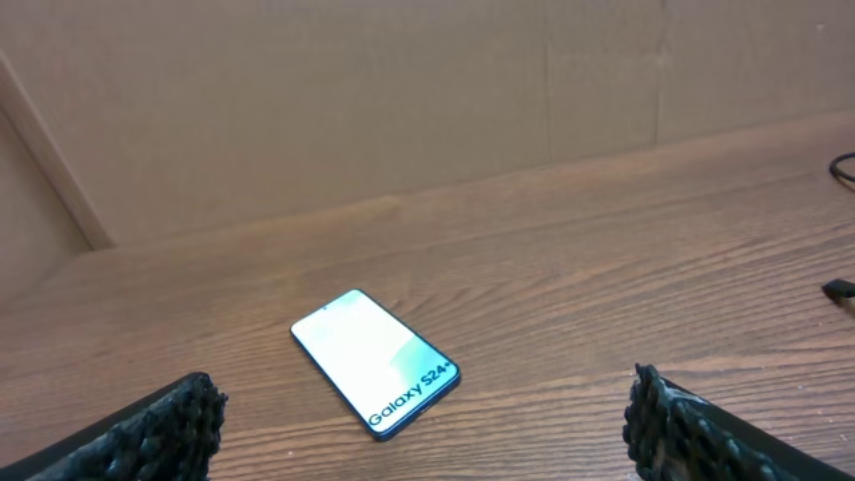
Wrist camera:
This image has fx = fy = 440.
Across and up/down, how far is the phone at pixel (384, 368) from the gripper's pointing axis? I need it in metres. left: 0.033 metres, then down: 0.156 metres
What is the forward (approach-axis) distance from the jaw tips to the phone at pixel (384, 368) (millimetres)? 179 millimetres
